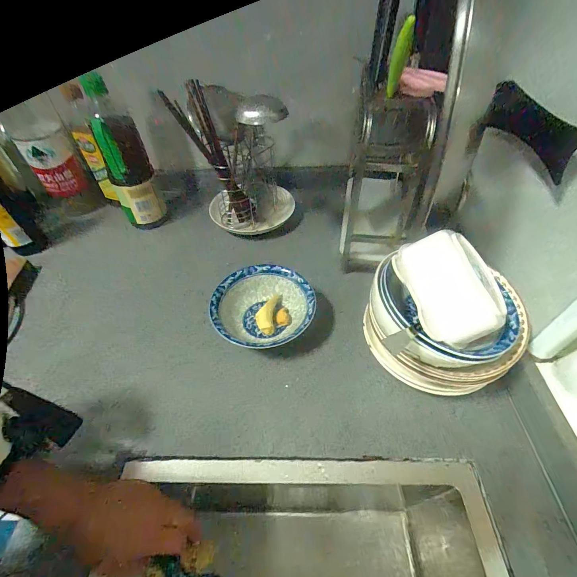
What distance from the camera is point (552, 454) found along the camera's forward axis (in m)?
0.33

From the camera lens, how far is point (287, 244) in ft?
2.10

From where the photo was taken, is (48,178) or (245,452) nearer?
(245,452)

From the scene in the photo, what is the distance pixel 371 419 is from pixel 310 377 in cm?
9.5

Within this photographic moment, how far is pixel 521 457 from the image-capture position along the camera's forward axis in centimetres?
34.1

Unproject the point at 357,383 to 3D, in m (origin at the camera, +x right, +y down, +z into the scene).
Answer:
(0.096, 0.131, 0.423)

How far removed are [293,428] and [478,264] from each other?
0.968ft

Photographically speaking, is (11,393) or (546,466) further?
(546,466)

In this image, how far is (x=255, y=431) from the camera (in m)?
0.38

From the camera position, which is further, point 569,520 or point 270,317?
point 270,317

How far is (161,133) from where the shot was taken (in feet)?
2.02

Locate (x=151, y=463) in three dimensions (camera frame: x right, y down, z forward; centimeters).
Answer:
(-16.0, 20.5, 35.8)

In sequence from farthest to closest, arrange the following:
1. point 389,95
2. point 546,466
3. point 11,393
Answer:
point 389,95, point 546,466, point 11,393

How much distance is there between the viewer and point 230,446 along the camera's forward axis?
37.1 cm

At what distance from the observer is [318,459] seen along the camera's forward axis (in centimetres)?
36.0

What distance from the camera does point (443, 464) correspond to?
0.35m

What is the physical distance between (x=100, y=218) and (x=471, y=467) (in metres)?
0.80

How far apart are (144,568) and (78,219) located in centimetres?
65.8

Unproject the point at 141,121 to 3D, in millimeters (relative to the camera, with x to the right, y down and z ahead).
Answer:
(-300, -342, 625)

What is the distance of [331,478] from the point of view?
34.9 cm

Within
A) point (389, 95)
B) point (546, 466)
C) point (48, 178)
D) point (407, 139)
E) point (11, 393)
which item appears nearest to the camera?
point (11, 393)

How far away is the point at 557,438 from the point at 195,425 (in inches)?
16.55

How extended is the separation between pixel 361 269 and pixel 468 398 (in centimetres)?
25.9
